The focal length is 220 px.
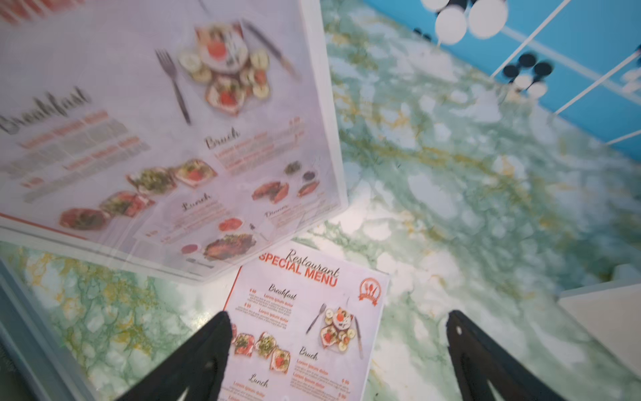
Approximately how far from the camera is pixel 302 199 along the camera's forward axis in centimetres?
26.1

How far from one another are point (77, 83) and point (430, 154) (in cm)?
38.2

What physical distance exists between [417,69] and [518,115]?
0.189m

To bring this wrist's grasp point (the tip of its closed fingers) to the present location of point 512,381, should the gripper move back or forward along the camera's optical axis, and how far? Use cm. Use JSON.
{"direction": "back", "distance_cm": 3.3}

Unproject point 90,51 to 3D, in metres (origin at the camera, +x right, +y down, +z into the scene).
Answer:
(-0.101, -0.056, 0.093)

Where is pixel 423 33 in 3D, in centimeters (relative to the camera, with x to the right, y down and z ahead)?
(17.2, -28.8, 42.5)

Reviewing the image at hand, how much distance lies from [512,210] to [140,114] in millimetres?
439

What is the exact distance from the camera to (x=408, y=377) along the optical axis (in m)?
0.277

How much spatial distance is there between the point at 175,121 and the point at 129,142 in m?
0.027

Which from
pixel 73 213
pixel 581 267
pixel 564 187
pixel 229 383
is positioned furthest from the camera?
pixel 564 187

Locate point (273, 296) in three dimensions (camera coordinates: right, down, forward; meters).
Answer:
(-0.080, 0.127, 0.304)

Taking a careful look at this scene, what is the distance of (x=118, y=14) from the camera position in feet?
0.293

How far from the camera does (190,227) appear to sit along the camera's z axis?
0.202m

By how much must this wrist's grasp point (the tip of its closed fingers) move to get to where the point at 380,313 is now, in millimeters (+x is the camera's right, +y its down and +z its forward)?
(63, 95, 202)

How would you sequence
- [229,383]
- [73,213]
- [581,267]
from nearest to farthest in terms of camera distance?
1. [73,213]
2. [229,383]
3. [581,267]

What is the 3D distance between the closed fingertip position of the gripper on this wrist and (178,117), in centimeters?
13.3

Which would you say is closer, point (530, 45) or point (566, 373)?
point (566, 373)

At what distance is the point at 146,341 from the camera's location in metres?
0.291

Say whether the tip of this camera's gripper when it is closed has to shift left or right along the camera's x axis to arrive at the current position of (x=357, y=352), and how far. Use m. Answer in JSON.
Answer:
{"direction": "right", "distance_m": 0.030}

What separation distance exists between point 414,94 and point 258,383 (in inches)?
18.40

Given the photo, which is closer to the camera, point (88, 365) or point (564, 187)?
point (88, 365)

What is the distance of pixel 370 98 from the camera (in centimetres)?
39.8

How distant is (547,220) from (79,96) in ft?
1.643

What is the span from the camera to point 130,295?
1.008ft

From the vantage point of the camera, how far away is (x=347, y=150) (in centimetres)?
36.8

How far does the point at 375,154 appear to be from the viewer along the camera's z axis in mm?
366

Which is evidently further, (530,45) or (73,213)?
(530,45)
